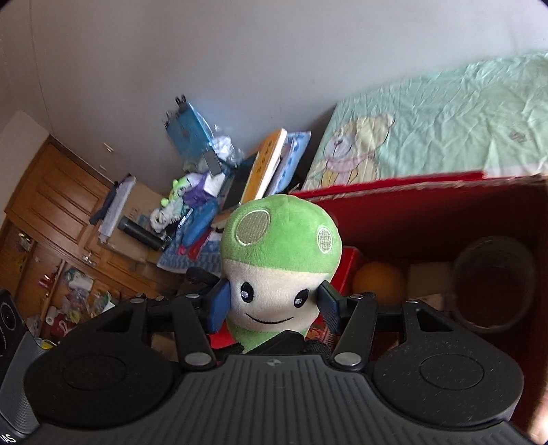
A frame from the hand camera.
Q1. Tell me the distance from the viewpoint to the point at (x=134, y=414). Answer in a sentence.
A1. It's 3.4 centimeters away.

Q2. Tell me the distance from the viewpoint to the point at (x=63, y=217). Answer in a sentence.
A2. It's 176.3 centimeters away.

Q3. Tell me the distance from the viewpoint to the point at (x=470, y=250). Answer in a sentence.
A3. It's 15.8 centimeters away.

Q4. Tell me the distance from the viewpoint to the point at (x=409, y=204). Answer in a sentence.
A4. It's 16.2 centimeters away.

